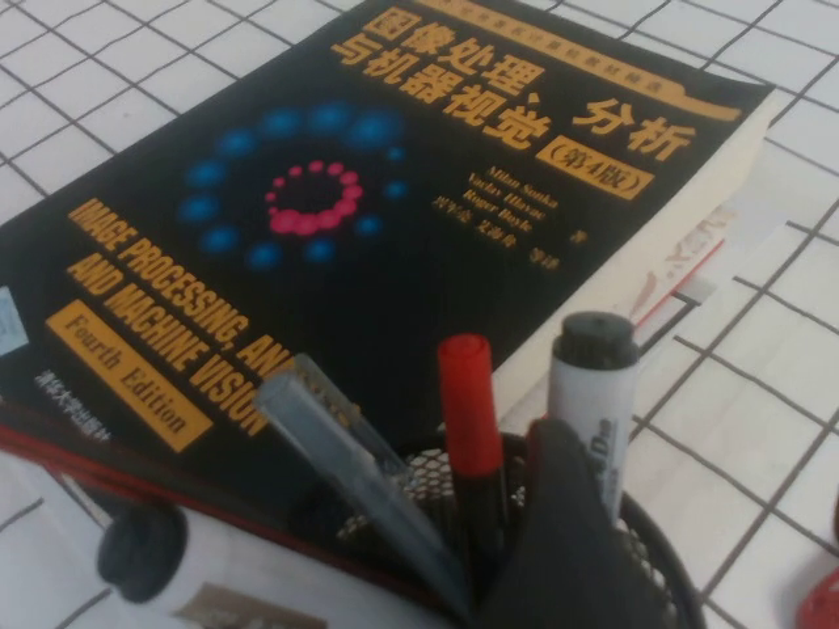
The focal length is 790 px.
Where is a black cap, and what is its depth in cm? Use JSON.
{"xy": [597, 342], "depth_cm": 13.9}
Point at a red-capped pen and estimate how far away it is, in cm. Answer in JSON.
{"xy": [468, 406], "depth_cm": 13.7}
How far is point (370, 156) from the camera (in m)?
0.300
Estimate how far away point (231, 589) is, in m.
0.131
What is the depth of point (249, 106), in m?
0.327
